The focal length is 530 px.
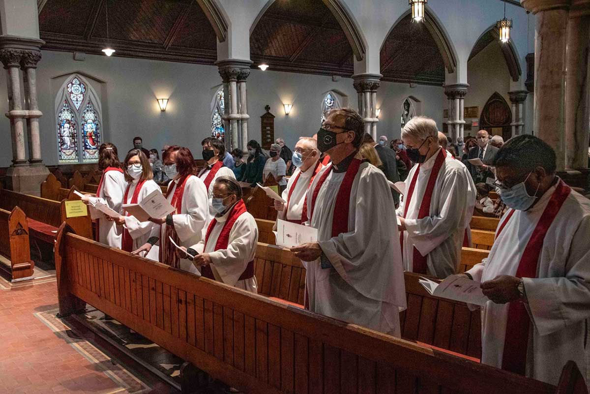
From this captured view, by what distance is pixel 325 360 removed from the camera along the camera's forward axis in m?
2.48

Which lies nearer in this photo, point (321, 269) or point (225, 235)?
point (321, 269)

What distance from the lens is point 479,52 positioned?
21781mm

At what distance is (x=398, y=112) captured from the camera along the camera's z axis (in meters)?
22.2

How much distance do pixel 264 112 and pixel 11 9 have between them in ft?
32.1

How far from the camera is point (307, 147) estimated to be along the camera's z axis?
4.43m

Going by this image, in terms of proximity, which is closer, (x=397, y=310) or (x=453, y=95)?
(x=397, y=310)

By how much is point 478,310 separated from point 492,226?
2.63 metres

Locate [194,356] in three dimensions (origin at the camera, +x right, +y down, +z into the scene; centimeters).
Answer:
(-67, 106, 349)

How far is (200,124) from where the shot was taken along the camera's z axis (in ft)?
55.1

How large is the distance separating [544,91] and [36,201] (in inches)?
288

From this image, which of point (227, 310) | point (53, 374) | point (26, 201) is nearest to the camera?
point (227, 310)

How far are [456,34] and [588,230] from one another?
1580cm

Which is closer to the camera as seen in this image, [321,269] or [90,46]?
[321,269]

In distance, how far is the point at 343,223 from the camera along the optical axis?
262cm

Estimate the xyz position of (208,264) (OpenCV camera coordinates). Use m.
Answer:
(-0.54, 0.42, 3.26)

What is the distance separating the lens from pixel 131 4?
13.8 metres

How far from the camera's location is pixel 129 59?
1523 cm

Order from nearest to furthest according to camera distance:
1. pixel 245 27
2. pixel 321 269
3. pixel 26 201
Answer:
pixel 321 269, pixel 26 201, pixel 245 27

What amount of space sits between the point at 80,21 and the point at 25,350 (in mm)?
11547

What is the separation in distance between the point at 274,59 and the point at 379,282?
1611 centimetres

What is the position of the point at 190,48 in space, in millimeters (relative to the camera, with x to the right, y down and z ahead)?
(-3211, -4541, 16062)

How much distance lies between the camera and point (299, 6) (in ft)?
51.5
